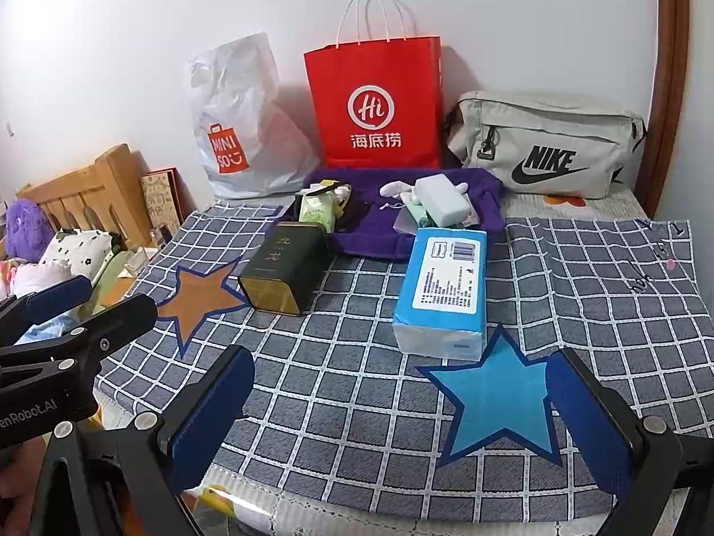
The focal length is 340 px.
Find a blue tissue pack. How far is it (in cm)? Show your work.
Position in the image: (441, 304)
Opposite edges: (400, 291), (485, 296)
Apparent span = √((485 − 400)² + (296 − 291)²) = 85 px
Real span ≈ 8.8 cm
Distance = focal length × real span / apparent span = 340 × 8.8 / 85 = 35.2 cm
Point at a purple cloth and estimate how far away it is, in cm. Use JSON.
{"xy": [373, 236], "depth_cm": 46.7}
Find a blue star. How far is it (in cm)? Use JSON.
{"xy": [497, 395], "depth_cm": 30.6}
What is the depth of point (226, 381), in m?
0.086
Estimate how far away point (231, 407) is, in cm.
8.6
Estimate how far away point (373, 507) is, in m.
0.228
